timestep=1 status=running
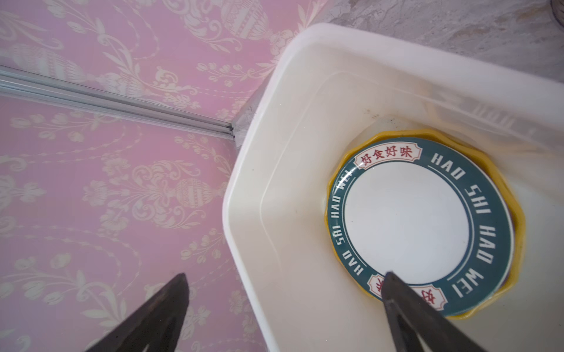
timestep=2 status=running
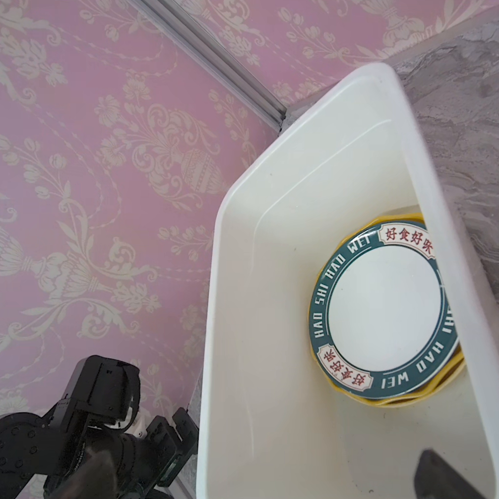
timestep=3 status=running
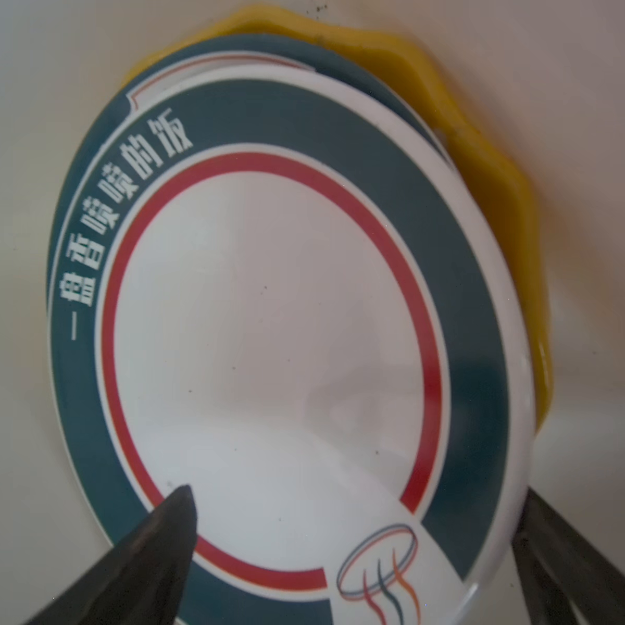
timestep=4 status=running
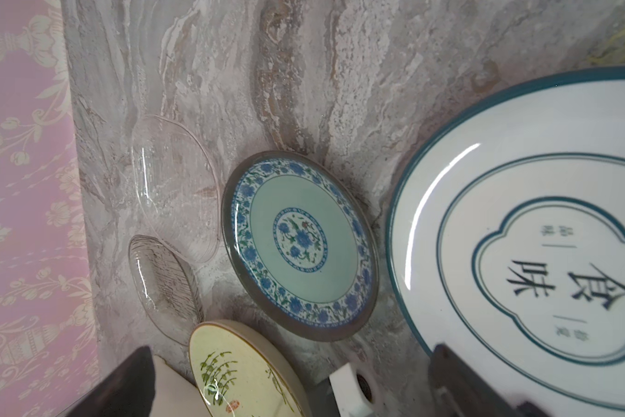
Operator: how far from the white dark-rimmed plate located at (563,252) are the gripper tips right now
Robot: My estimate: 15.3 cm.
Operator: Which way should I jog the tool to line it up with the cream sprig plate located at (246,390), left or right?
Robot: Left for the cream sprig plate located at (246,390).
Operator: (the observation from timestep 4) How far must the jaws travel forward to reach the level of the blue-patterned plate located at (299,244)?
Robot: Around 15.0 cm forward.
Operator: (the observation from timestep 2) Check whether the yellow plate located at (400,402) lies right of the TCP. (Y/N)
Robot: Y
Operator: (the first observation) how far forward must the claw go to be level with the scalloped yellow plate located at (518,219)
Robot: 6.5 cm.
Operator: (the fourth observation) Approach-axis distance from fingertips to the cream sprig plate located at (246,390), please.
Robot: 16.8 cm in the pointing direction.
